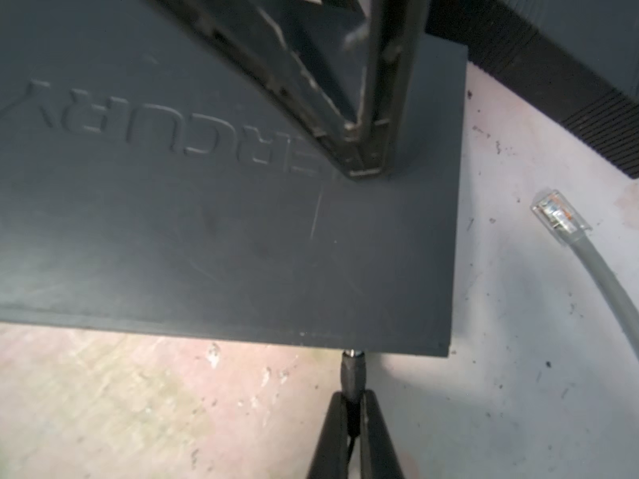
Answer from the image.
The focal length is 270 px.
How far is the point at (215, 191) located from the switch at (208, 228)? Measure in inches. 0.5 inches.
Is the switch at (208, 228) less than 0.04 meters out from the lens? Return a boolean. False
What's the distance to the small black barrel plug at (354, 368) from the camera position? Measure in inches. 3.5 inches.
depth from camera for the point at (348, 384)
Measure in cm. 8.8 centimeters.
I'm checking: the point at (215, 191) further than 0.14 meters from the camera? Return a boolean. False
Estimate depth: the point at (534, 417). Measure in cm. 10.4 centimeters.
